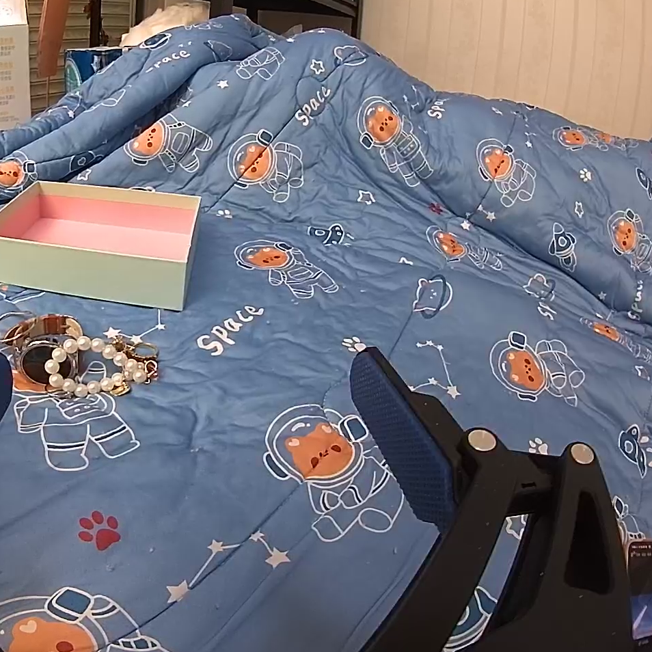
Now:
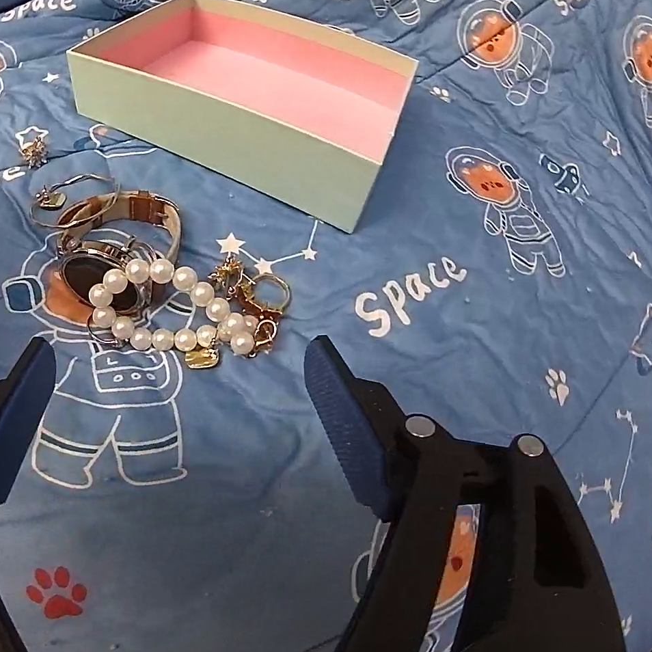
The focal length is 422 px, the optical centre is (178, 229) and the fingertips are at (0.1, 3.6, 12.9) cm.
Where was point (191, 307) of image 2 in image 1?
[102, 366]
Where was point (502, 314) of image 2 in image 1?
[296, 324]
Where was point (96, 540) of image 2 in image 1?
[107, 490]
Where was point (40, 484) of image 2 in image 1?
[59, 473]
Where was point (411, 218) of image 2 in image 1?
[218, 293]
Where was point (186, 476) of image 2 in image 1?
[140, 444]
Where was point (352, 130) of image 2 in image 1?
[166, 250]
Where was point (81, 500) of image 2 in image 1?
[87, 473]
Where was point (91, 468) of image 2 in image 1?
[85, 454]
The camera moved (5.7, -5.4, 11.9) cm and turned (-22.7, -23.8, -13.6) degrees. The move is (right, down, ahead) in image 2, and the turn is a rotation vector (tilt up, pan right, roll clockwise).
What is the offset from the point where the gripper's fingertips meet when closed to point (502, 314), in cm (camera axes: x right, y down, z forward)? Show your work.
In image 1: (296, 324)
Lens distortion: too large to triangulate
Estimated depth ≈ 17.1 cm
Right of the camera ≈ 17.2 cm
Down from the camera ≈ 4.5 cm
From the fingertips = (right, down, depth) - fingertips = (17.2, 4.5, 17.1) - (0.1, 3.6, 12.9) = (17.1, 0.9, 4.2) cm
Is that point where the fingertips would close? no
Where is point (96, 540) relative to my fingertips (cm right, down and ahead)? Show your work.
In image 1: (107, 490)
Lens distortion: too large to triangulate
Estimated depth ≈ 11.3 cm
Right of the camera ≈ -2.8 cm
Down from the camera ≈ 10.6 cm
From the fingertips = (right, down, depth) - fingertips = (-2.8, 10.6, 11.3) - (0.1, 3.6, 12.9) = (-2.9, 7.0, -1.6) cm
Is that point where the fingertips would close? no
